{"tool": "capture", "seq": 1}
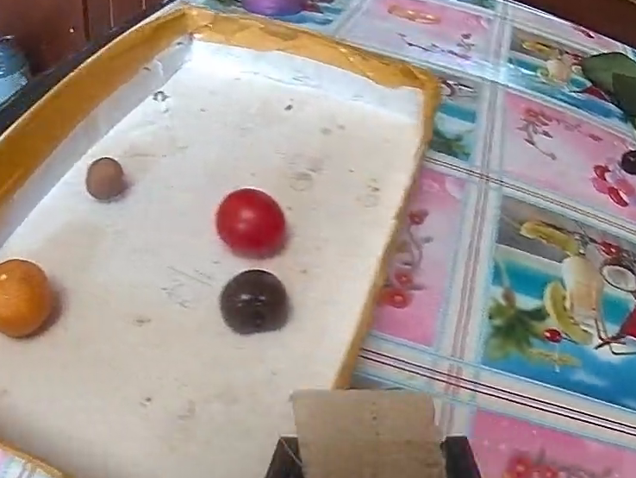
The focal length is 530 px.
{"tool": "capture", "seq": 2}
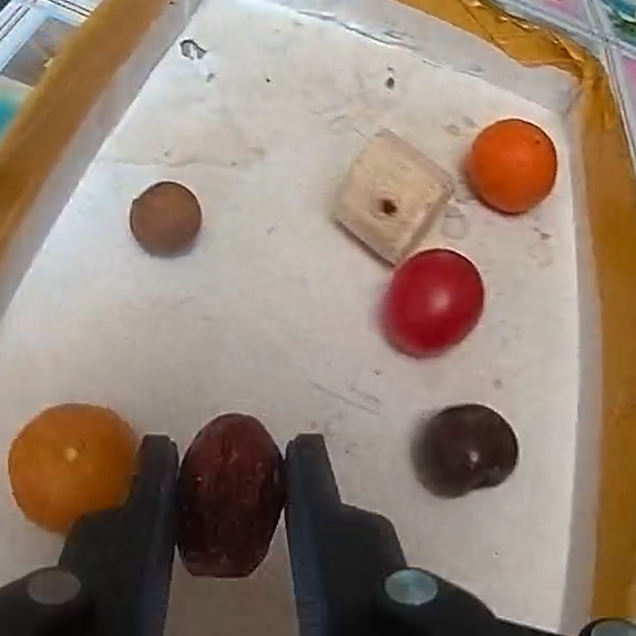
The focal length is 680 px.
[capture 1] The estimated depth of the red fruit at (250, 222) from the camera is 22.5 cm.
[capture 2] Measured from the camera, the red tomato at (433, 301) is 18.7 cm away.
